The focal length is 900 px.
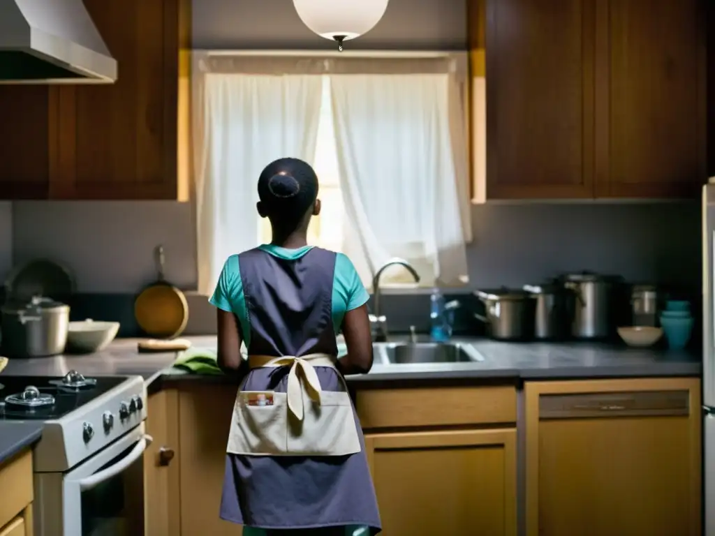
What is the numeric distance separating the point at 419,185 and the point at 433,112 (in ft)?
0.94

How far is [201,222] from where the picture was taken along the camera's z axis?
3486 millimetres

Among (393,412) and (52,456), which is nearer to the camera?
(52,456)

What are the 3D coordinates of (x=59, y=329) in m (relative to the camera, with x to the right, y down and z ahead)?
(-1.00, 0.20, 3.01)

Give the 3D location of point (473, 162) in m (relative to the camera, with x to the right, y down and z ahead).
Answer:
(0.44, -0.40, 3.43)

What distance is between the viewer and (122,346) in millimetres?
3252

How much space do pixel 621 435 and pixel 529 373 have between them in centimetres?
37

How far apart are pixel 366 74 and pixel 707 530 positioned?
200 cm

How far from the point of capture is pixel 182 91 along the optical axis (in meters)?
3.21

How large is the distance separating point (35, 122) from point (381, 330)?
1.43 meters

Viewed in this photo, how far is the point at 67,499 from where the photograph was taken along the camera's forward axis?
6.64 feet

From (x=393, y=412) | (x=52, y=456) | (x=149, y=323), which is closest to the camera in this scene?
(x=52, y=456)

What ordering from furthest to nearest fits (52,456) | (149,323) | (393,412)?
(149,323) → (393,412) → (52,456)

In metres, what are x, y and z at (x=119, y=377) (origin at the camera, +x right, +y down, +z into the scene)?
(-0.67, 0.31, 2.53)

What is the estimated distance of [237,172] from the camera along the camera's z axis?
347 cm

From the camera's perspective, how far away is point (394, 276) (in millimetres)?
3533

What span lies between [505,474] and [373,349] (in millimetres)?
642

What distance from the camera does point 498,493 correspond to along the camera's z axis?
9.24 feet

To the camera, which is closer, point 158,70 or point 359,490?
point 359,490

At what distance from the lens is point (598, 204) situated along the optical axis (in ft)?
11.8

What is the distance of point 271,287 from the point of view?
89.7 inches

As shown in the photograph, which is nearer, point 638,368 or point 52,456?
point 52,456

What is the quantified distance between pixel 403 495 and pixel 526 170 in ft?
3.98
